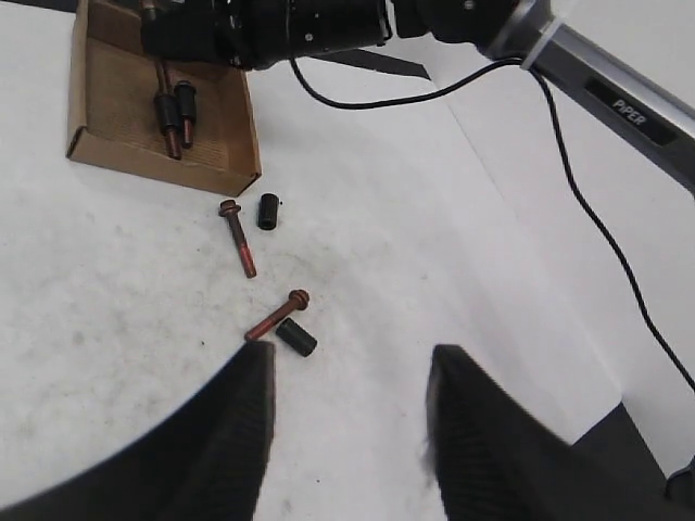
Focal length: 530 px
Depth estimate for pixel <413, 422>, please. Roughly is fine.
50 centimeters

Which is the more distant of pixel <273, 474> and pixel <505, 312>?
pixel <505, 312>

am i right that pixel <480, 189> is further from camera than pixel <3, 389>
yes

Tell me the distance from the camera to pixel <380, 75>. Roughly is fine.
83 centimeters

What's the range from the camera to pixel <659, 409>? Roughly is fine.
74 centimeters

distance from pixel <505, 312> to pixel <273, 474>? Roughly is fine.
41 centimeters

